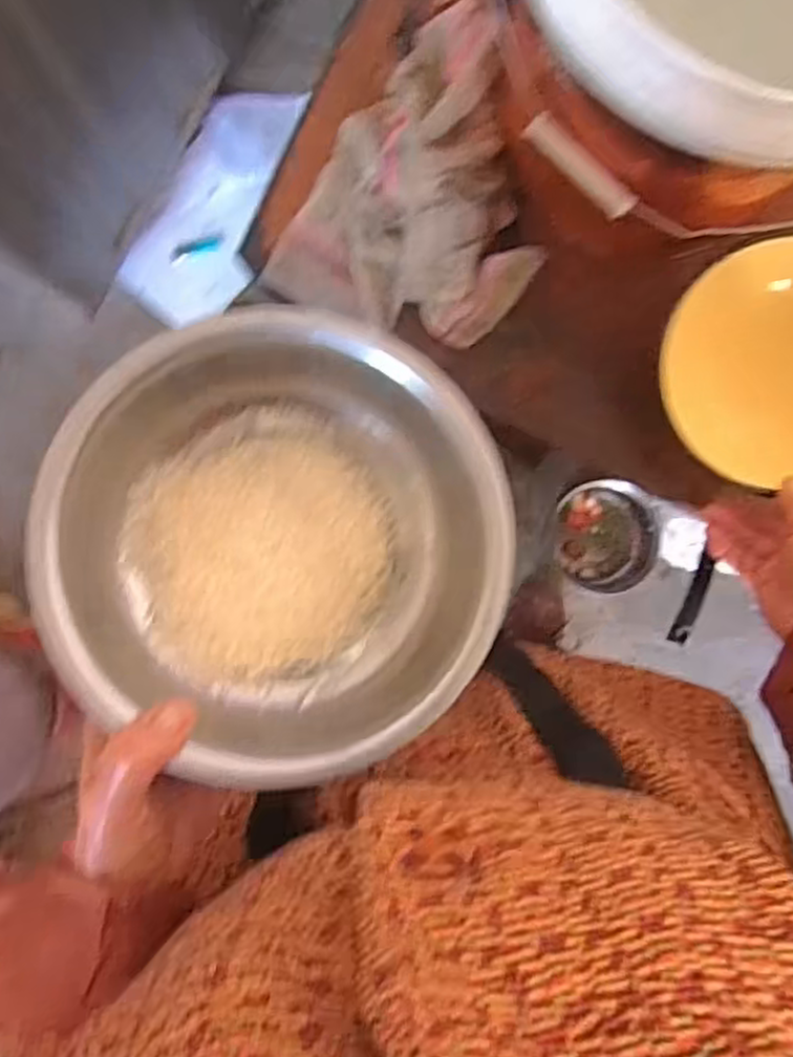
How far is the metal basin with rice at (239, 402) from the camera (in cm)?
35.9
